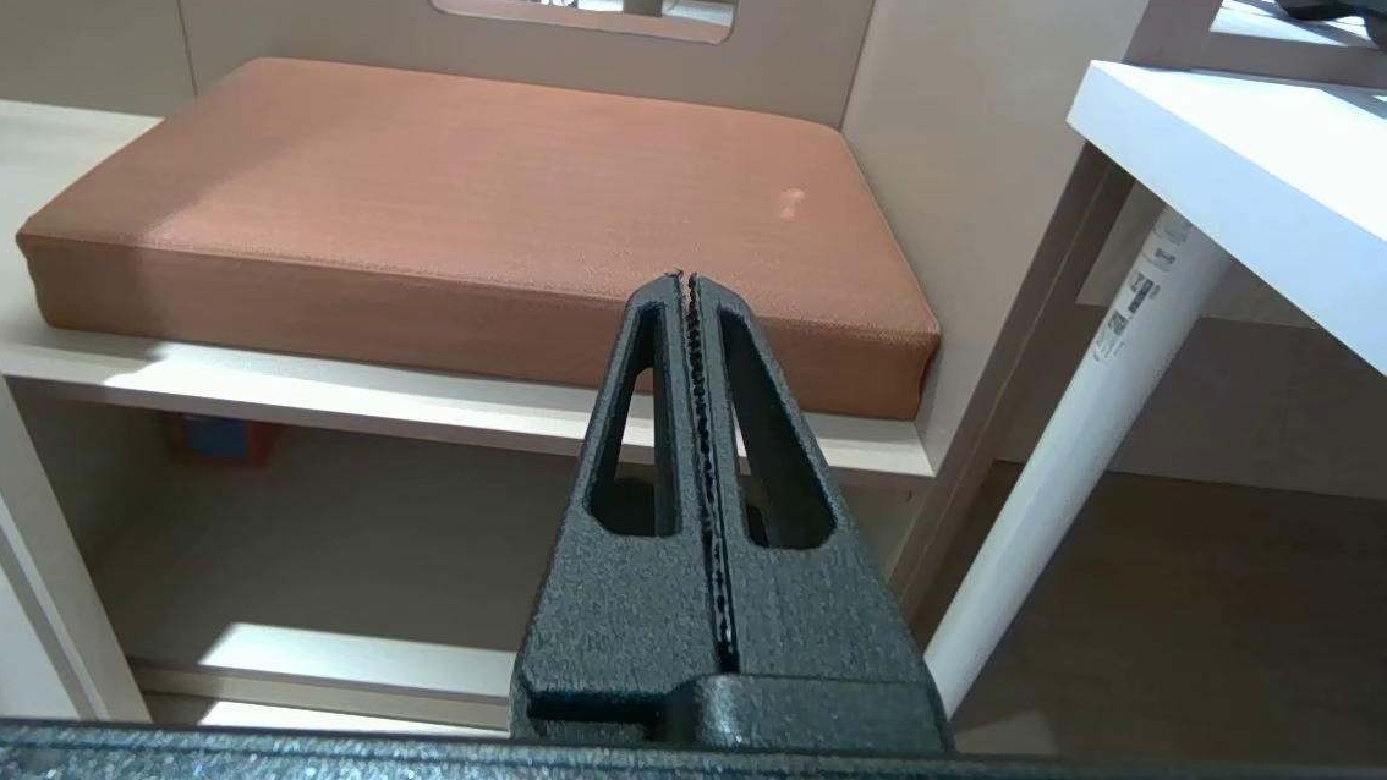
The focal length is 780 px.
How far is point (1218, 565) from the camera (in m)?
1.013
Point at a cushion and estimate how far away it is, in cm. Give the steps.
Pixel: (483, 207)
Endpoints: (75, 182), (914, 276)
Apparent size = √((914 - 75)² + (276 - 182)²) = 844 px
Physical size ≈ 65.0 cm
Depth = focal length × physical size / apparent size = 780 × 65.0 / 844 = 60.1 cm
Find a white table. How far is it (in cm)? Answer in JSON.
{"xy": [1227, 157], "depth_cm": 29.9}
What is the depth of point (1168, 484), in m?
1.117
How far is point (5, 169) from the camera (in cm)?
76.2
